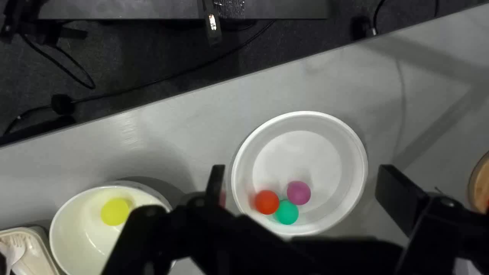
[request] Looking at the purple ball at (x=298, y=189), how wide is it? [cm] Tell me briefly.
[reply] The purple ball at (x=298, y=189) is roughly 3.8 centimetres across.
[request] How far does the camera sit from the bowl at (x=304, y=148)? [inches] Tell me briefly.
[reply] In this image, the depth of the bowl at (x=304, y=148) is roughly 18.2 inches.
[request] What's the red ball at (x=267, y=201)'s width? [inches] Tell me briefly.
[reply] The red ball at (x=267, y=201) has a width of 1.5 inches.
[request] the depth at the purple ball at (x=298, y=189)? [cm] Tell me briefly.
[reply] Relative to the camera, the purple ball at (x=298, y=189) sits at a depth of 45.1 centimetres.
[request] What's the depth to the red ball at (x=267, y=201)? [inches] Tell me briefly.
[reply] The camera is separated from the red ball at (x=267, y=201) by 17.7 inches.
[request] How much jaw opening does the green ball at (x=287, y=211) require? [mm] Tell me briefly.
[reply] For the green ball at (x=287, y=211), the width is 34 millimetres.
